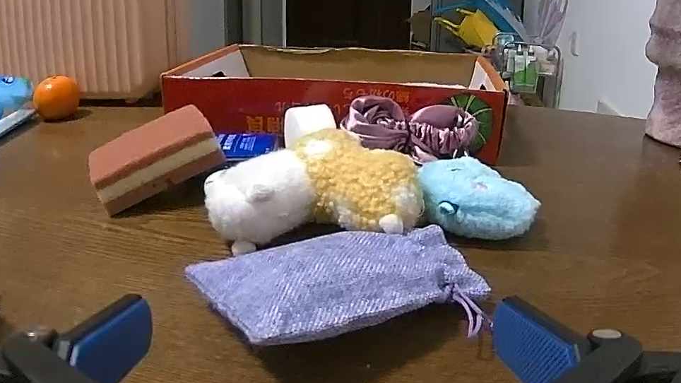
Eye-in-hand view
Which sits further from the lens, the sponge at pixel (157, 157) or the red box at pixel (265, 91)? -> red box
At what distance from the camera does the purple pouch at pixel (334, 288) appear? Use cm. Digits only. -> 22.4
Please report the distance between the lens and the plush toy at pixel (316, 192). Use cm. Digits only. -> 33.1
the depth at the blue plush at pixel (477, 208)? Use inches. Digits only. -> 12.6
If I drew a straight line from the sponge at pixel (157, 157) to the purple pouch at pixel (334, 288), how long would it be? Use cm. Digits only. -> 20.0
